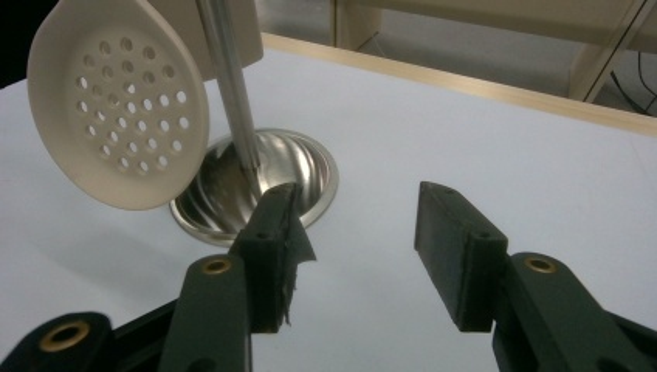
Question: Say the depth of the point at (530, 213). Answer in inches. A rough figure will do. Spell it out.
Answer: eleven inches

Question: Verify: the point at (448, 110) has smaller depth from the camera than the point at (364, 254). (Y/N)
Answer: N

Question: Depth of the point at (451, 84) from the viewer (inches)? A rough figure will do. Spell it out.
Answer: eighteen inches

